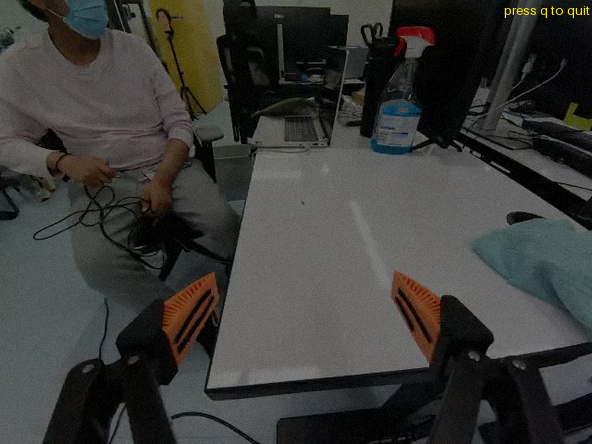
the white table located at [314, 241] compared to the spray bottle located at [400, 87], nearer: The white table
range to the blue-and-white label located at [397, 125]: 55.8 centimetres
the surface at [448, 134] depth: 52.5 centimetres
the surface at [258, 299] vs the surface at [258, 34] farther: The surface at [258, 34]
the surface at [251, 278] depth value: 27.8 centimetres
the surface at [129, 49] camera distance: 61.8 centimetres
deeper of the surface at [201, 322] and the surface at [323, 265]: The surface at [323, 265]
